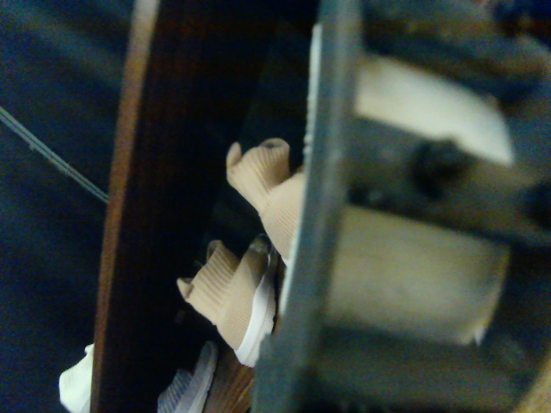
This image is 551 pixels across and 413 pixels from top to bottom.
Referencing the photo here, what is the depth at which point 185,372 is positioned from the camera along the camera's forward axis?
0.322 meters
